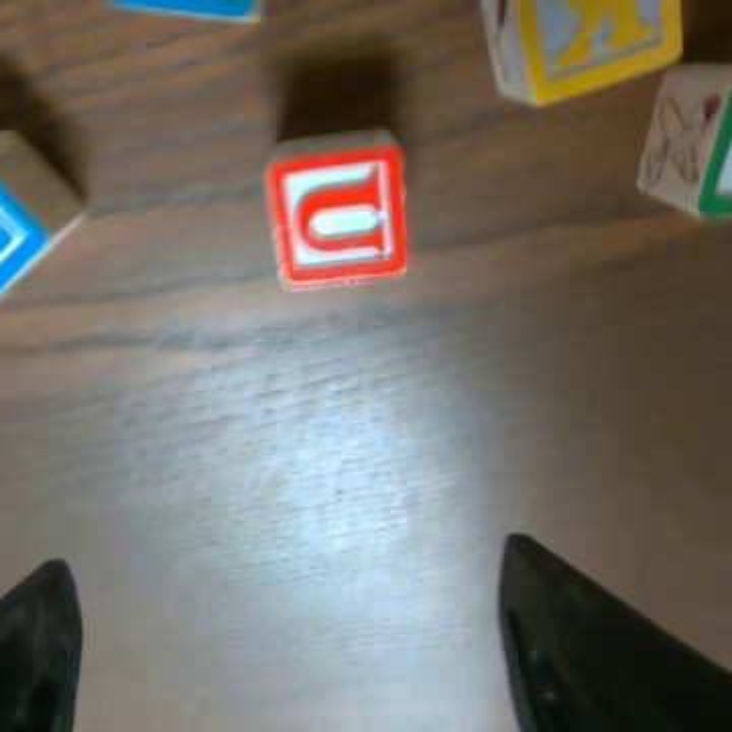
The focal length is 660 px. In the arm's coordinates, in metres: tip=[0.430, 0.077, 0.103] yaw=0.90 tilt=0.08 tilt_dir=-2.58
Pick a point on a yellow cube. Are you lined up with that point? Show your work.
Yellow cube: pixel (572, 47)
Spot straight below the gripper: (299, 334)
Gap right in the picture ~ 0.054 m
Gap up in the picture ~ 0.076 m
Picture right, in the arm's axes = (cos(yaw), sin(yaw)) = (cos(0.90), sin(0.90)) = (0.622, 0.783)
Picture up, in the arm's axes = (-sin(yaw), cos(yaw)) = (-0.783, 0.622)
Move = gap right * picture right + gap up * picture up = 0.054 * (0.622, 0.783) + 0.076 * (-0.783, 0.622) = (-0.026, 0.090) m
New position = tip + move = (0.430, 0.077) + (-0.026, 0.090) = (0.404, 0.167) m
Length of the move = sqrt((-0.026)**2 + 0.090**2) = 0.094 m
Lined up (within 0.02 m)? 0.094 >= 0.02, so no
